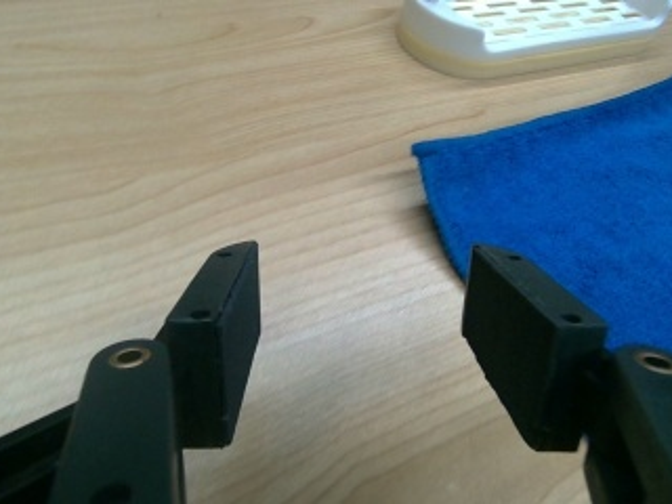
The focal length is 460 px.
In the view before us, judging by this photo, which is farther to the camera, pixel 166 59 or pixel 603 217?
pixel 166 59

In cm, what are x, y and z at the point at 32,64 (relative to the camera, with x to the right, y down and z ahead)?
(-13.1, -8.1, 19.0)

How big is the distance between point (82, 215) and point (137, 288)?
3.6cm

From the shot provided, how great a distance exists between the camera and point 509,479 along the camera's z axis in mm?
121

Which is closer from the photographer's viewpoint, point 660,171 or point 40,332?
point 40,332

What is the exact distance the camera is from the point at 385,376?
0.434ft

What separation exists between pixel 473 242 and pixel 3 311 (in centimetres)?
15.0

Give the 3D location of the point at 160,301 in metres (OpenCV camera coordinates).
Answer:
(-0.053, 0.015, 0.135)

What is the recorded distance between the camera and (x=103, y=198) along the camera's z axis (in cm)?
15.5

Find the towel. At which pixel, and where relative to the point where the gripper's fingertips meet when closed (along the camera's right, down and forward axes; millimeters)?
(631, 208), offset (114, -25, 74)

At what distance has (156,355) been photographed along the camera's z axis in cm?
6.6

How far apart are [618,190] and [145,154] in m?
0.19

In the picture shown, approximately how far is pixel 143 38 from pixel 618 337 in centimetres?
23.2

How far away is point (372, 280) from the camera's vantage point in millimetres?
151

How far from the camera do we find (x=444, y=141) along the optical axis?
6.37 inches

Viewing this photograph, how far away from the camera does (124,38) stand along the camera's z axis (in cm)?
21.0

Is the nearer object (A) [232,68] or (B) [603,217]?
(B) [603,217]

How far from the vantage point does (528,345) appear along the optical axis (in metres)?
0.08
